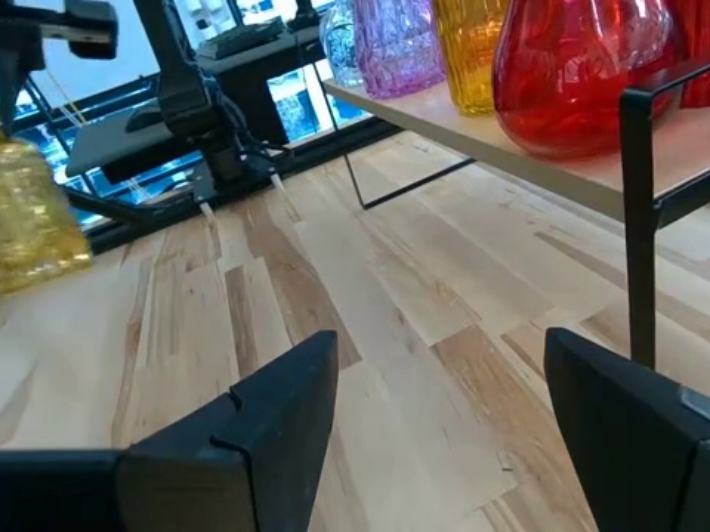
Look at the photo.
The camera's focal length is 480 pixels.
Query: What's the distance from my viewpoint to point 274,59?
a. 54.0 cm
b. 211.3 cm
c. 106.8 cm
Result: c.
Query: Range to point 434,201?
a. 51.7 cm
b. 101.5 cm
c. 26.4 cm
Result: a.
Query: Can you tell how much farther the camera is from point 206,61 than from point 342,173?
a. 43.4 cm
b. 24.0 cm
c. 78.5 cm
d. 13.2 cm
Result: a.
